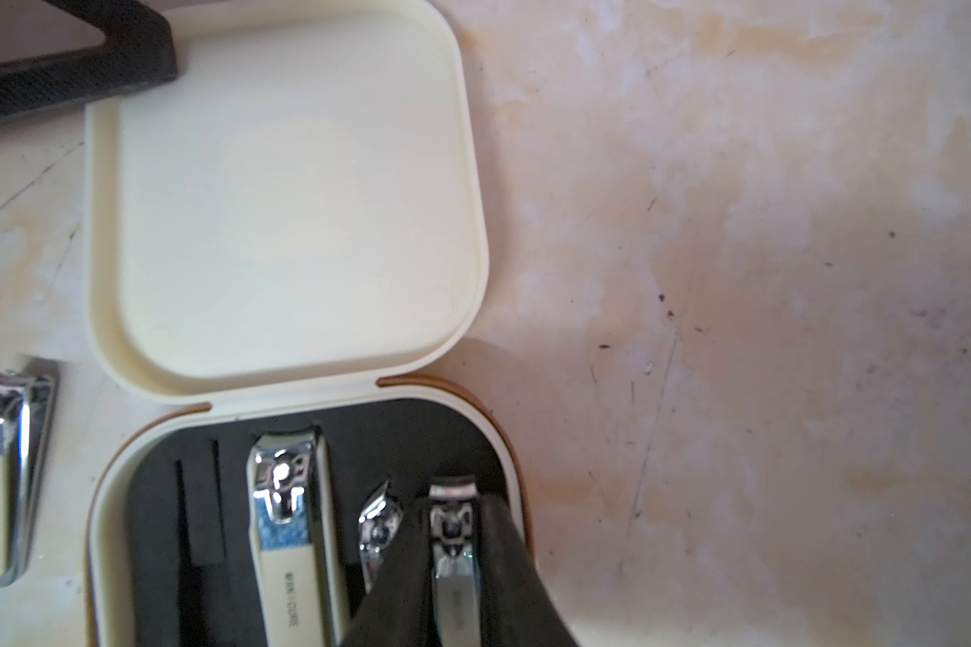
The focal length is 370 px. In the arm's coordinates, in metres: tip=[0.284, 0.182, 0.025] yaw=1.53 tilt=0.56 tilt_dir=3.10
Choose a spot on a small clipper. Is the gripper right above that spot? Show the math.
Small clipper: pixel (455, 573)
Going straight down, the gripper lands at: (450, 532)
Gap right in the picture ≈ 0.001 m
Gap up in the picture ≈ -0.005 m
Picture right, in the arm's axes = (cos(yaw), sin(yaw)) = (cos(1.53), sin(1.53)) = (0.041, 0.999)
Picture up, in the arm's axes = (-sin(yaw), cos(yaw)) = (-0.999, 0.041)
Move = gap right × picture right + gap up × picture up = 0.001 × (0.041, 0.999) + (-0.005) × (-0.999, 0.041) = (0.005, 0.001) m
New position = tip + move = (0.284, 0.182) + (0.005, 0.001) = (0.289, 0.183) m
Distance to move = √(0.005² + 0.001²) = 0.005 m
Lined up (within 0.02 m)? 0.005 < 0.02, so yes
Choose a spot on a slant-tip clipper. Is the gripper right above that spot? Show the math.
Slant-tip clipper: pixel (377, 528)
Going straight down, the gripper lands at: (450, 532)
Gap right in the picture ≈ -0.019 m
Gap up in the picture ≈ -0.001 m
Picture right, in the arm's axes = (cos(yaw), sin(yaw)) = (cos(1.53), sin(1.53)) = (0.041, 0.999)
Picture up, in the arm's axes = (-sin(yaw), cos(yaw)) = (-0.999, 0.041)
Move = gap right × picture right + gap up × picture up = -0.019 × (0.041, 0.999) + (-0.001) × (-0.999, 0.041) = (0.000, -0.019) m
New position = tip + move = (0.284, 0.182) + (0.000, -0.019) = (0.284, 0.163) m
Distance to move = √(0.000² + (-0.019)²) = 0.019 m
Lined up (within 0.02 m)? 0.019 < 0.02, so yes
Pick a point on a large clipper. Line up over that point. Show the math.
Large clipper: pixel (291, 528)
Going straight down, the gripper lands at: (450, 532)
Gap right in the picture ≈ -0.040 m
Gap up in the picture ≈ 0.001 m
Picture right, in the arm's axes = (cos(yaw), sin(yaw)) = (cos(1.53), sin(1.53)) = (0.041, 0.999)
Picture up, in the arm's axes = (-sin(yaw), cos(yaw)) = (-0.999, 0.041)
Move = gap right × picture right + gap up × picture up = -0.040 × (0.041, 0.999) + 0.001 × (-0.999, 0.041) = (-0.003, -0.040) m
New position = tip + move = (0.284, 0.182) + (-0.003, -0.040) = (0.281, 0.142) m
Distance to move = √((-0.003)² + (-0.040)²) = 0.040 m
Lined up to begin with (within 0.02 m)? 0.040 ≥ 0.02, so no
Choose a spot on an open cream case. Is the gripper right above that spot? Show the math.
Open cream case: pixel (291, 188)
Going straight down, the gripper lands at: (450, 532)
Gap right in the picture ≈ -0.048 m
Gap up in the picture ≈ 0.089 m
Picture right, in the arm's axes = (cos(yaw), sin(yaw)) = (cos(1.53), sin(1.53)) = (0.041, 0.999)
Picture up, in the arm's axes = (-sin(yaw), cos(yaw)) = (-0.999, 0.041)
Move = gap right × picture right + gap up × picture up = -0.048 × (0.041, 0.999) + 0.089 × (-0.999, 0.041) = (-0.091, -0.044) m
New position = tip + move = (0.284, 0.182) + (-0.091, -0.044) = (0.193, 0.138) m
Distance to move = √((-0.091)² + (-0.044)²) = 0.101 m
Lined up (within 0.02 m)? 0.101 ≥ 0.02, so no
